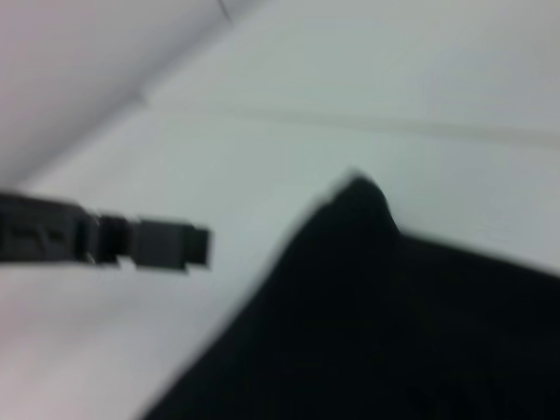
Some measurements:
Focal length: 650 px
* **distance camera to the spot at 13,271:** 52.8 cm.
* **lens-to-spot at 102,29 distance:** 75.2 cm.
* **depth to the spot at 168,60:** 81.0 cm.
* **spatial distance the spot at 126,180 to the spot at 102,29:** 26.0 cm.
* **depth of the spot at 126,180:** 57.5 cm.
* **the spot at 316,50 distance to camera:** 62.8 cm.
